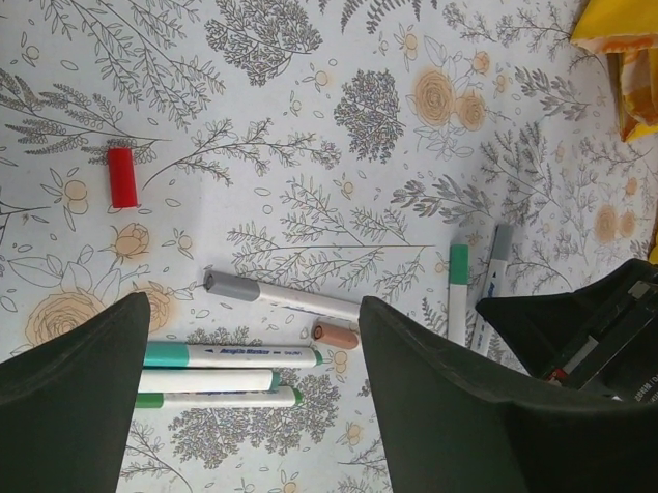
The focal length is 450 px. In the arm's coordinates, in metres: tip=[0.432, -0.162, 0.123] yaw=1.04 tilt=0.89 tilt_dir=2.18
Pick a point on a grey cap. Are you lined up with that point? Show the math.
Grey cap: pixel (232, 286)
Going straight down, the gripper lands at: (165, 266)
Error right in the image ≈ 0.037 m
Error up in the image ≈ -0.013 m
Image right, in the arm's axes = (cos(yaw), sin(yaw)) = (cos(1.04), sin(1.04)) = (0.506, 0.862)
Image up, in the arm's axes = (-sin(yaw), cos(yaw)) = (-0.862, 0.506)
Move = error right × image right + error up × image up = 0.037 × (0.506, 0.862) + (-0.013) × (-0.862, 0.506) = (0.030, 0.025) m
Target = tip + move = (0.432, -0.162) + (0.030, 0.025) = (0.462, -0.137) m
Length of the move = √(0.030² + 0.025²) = 0.039 m
Lined up (within 0.02 m)? 0.039 ≥ 0.02, so no
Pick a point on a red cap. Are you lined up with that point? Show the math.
Red cap: pixel (122, 177)
Going straight down, the gripper lands at: (165, 266)
Error right in the image ≈ -0.023 m
Error up in the image ≈ 0.048 m
Image right, in the arm's axes = (cos(yaw), sin(yaw)) = (cos(1.04), sin(1.04)) = (0.506, 0.862)
Image up, in the arm's axes = (-sin(yaw), cos(yaw)) = (-0.862, 0.506)
Move = error right × image right + error up × image up = -0.023 × (0.506, 0.862) + 0.048 × (-0.862, 0.506) = (-0.053, 0.004) m
Target = tip + move = (0.432, -0.162) + (-0.053, 0.004) = (0.379, -0.158) m
Length of the move = √((-0.053)² + 0.004²) = 0.053 m
Lined up (within 0.02 m)? 0.053 ≥ 0.02, so no
